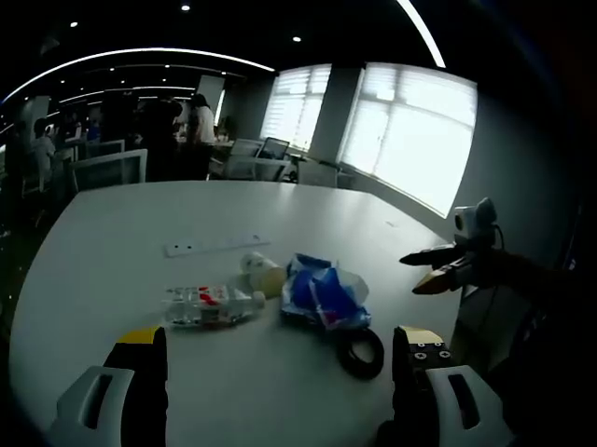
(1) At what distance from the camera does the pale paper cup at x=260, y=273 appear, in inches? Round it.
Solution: ~15 inches.
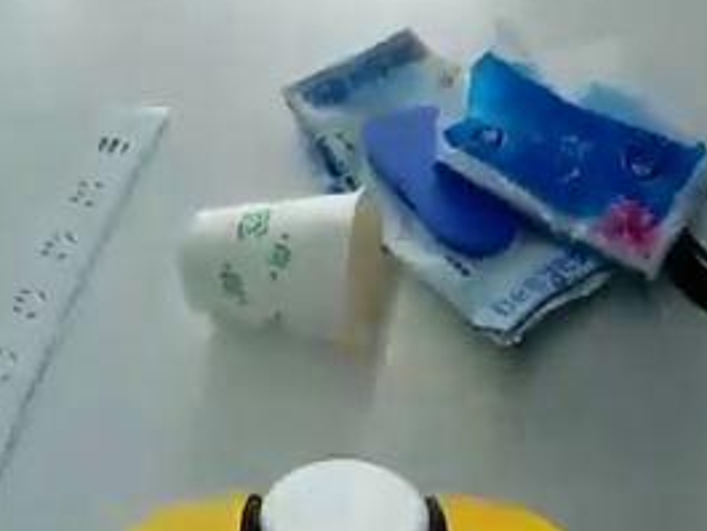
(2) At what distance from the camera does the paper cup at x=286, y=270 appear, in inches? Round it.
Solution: ~10 inches.
